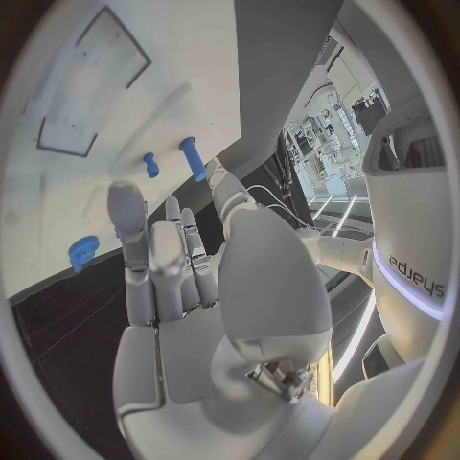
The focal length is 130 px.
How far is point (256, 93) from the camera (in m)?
0.136
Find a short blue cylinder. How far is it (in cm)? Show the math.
Pixel: (187, 146)
Endpoints: (185, 139), (200, 180)
Size in pixels = √((200 − 185)² + (180 − 139)²) = 44 px
True size ≈ 4.4 cm
Distance = focal length × true size ÷ size in pixels = 130 × 4.4 ÷ 44 = 13.0 cm
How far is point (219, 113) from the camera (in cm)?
13.8
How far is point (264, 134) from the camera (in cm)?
28.7
